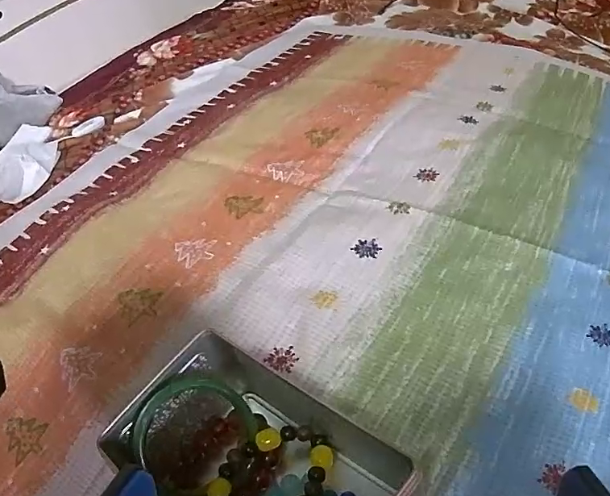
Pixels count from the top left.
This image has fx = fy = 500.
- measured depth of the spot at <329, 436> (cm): 24.3
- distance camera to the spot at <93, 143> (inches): 24.6
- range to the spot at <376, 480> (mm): 236
